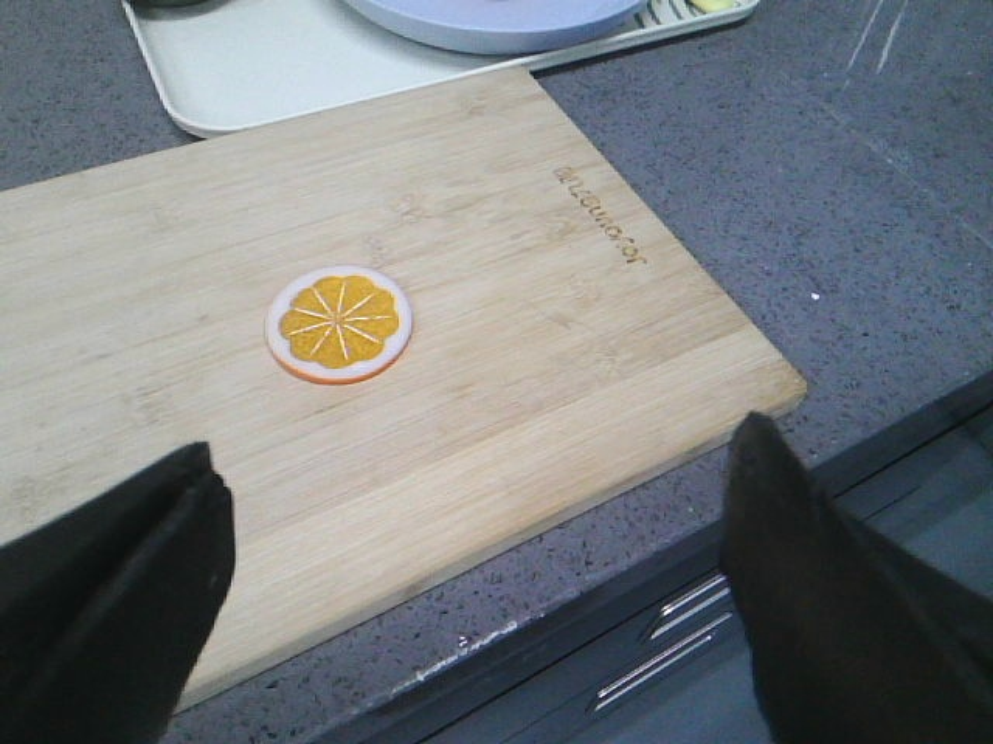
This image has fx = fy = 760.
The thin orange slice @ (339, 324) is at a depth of 303 millimetres.
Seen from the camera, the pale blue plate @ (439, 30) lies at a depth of 417 millimetres.
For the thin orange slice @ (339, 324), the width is 57 millimetres.
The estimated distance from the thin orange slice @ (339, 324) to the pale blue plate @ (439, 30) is 201 millimetres.
